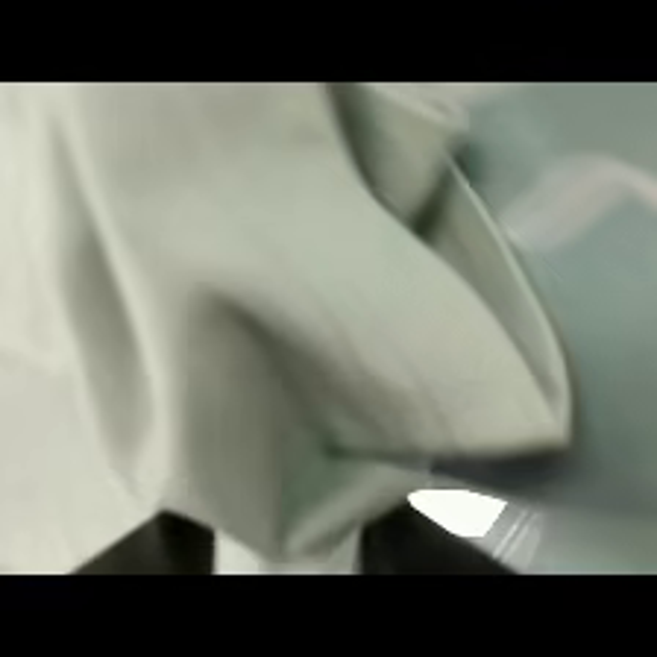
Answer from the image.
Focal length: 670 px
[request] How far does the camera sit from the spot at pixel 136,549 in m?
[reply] 0.140 m
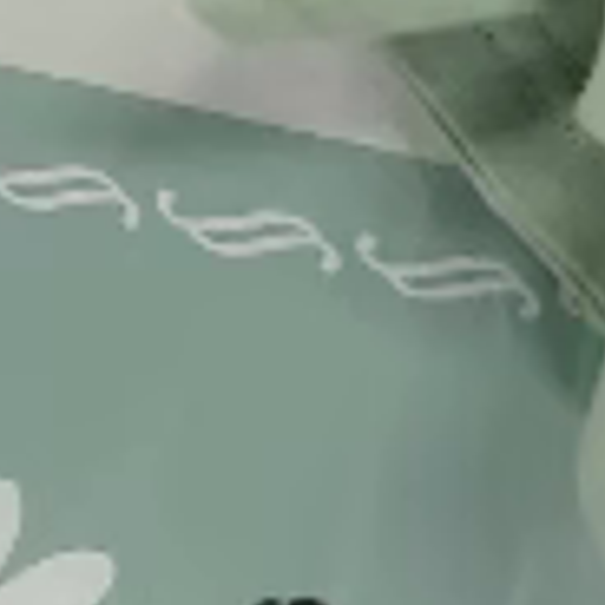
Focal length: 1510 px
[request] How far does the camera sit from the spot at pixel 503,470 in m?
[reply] 0.292 m
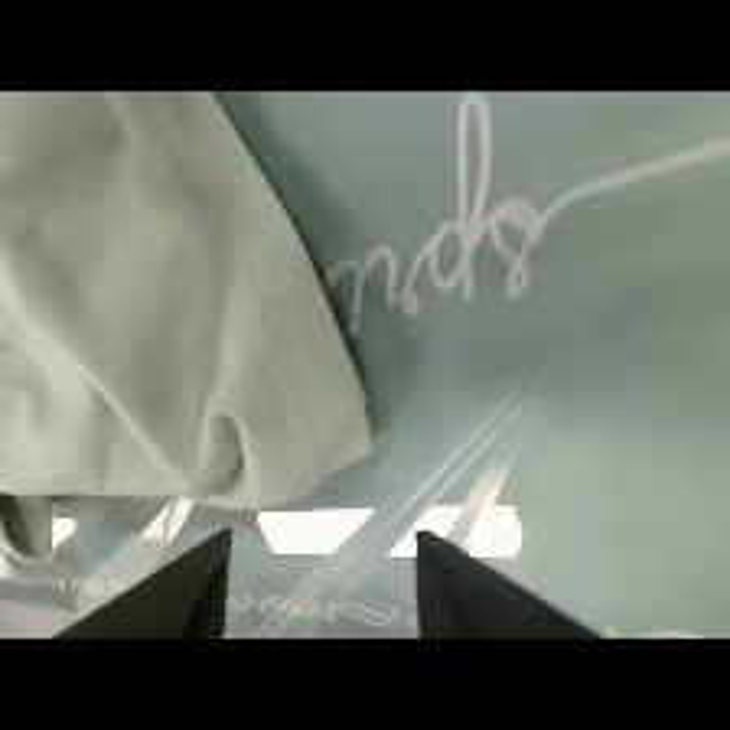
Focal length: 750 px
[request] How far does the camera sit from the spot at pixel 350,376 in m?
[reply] 0.221 m
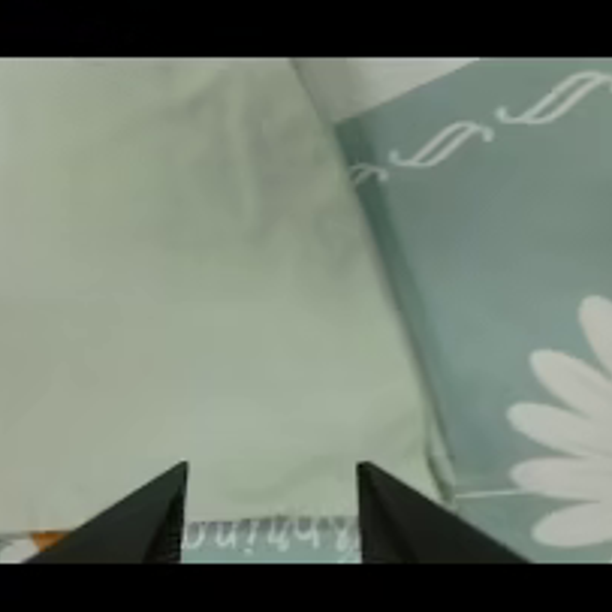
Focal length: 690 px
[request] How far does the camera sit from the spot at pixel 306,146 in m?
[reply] 0.252 m
